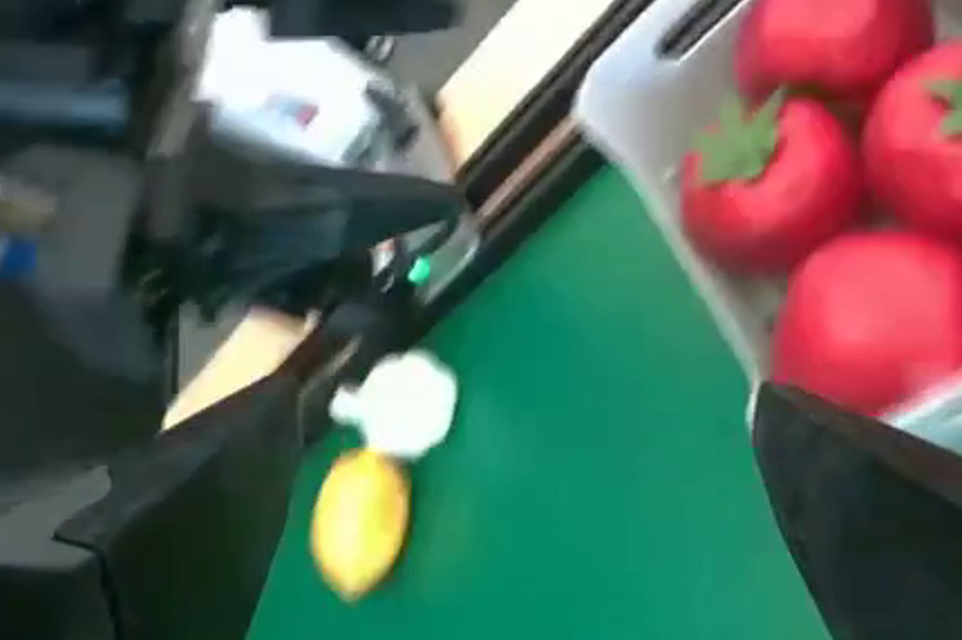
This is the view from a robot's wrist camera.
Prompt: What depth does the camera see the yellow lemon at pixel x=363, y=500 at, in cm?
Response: 39.9 centimeters, roughly.

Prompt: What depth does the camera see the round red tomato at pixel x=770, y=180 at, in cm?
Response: 25.4 centimeters, roughly.

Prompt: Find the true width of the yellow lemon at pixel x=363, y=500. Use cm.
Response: That'd be about 5.2 centimeters.

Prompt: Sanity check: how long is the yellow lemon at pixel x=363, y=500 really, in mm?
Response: 81 millimeters or so.

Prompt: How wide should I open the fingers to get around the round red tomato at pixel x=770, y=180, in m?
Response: I'd put it at 0.061 meters.

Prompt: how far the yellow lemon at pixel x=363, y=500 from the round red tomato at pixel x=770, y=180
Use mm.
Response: Estimated: 268 millimeters.

